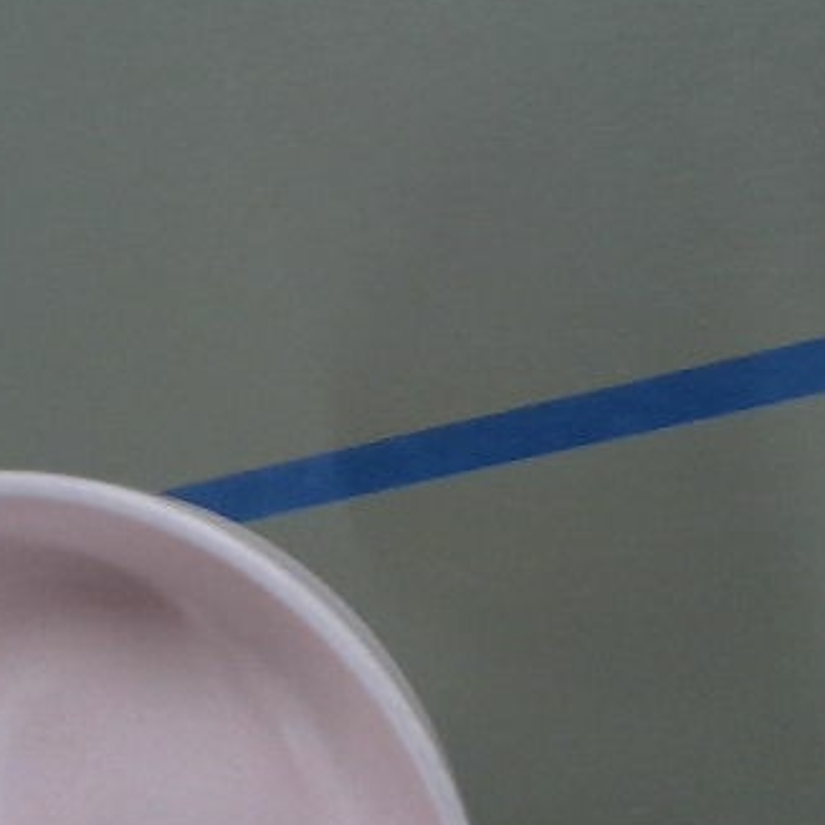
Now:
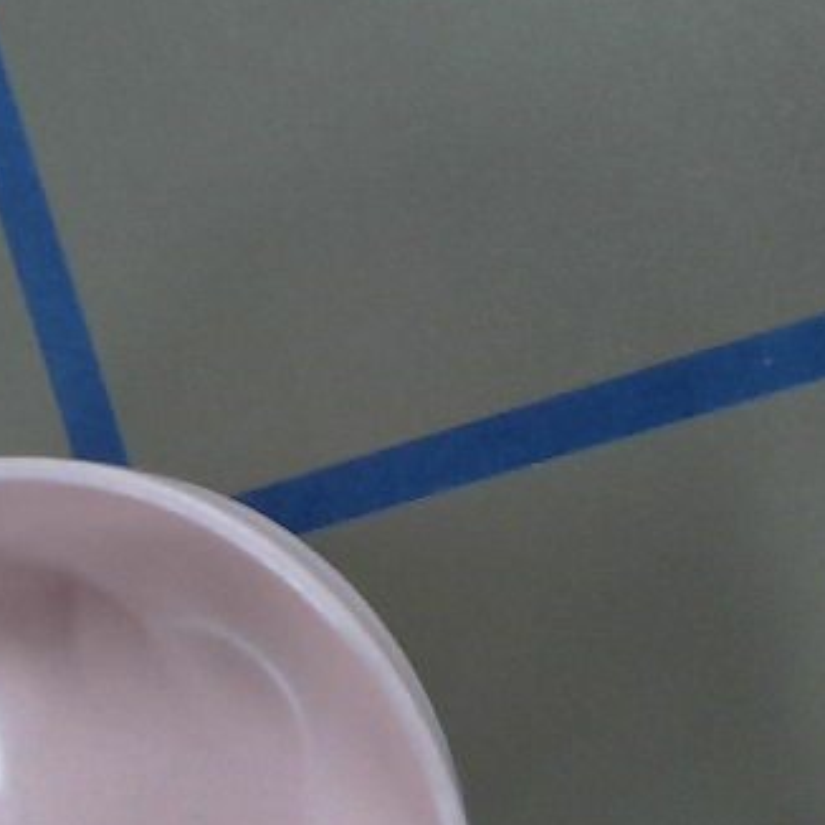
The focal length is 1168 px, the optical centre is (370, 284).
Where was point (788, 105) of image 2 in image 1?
[370, 260]
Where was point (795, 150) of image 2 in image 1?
[374, 298]
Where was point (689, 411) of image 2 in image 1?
[280, 505]
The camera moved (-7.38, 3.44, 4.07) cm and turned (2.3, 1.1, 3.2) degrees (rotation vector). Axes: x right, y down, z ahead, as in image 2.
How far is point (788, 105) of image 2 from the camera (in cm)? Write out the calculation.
Match in image 1: (370, 260)
Lens distortion: small
Corrected for the turn = (370, 260) rotated by (-2.3, -1.1, -3.2) degrees = (348, 308)
Shift in x = 348 − 788 = -440 px
Pixels from centre = 348 − 370 = -22 px
Depth = (focal length × move right − pixels from centre × move ahead) / shift = (1168 × (-7.38) − (-22) × 4.07) / (-440) = (-8619.84 − (-89.54)) / (-440) = -8530.3 / (-440) = 19.4 cm
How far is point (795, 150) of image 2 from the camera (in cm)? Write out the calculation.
Match in image 1: (374, 298)
Lens distortion: small
Corrected for the turn = (374, 298) rotated by (-2.3, -1.1, -3.2) degrees = (354, 345)
Shift in x = 354 − 795 = -441 px
Pixels from centre = 354 − 370 = -16 px
Depth = (focal length × move right − pixels from centre × move ahead) / shift = (1168 × (-7.38) − (-16) × 4.07) / (-441) = (-8619.84 − (-65.12)) / (-441) = -8554.72 / (-441) = 19.4 cm
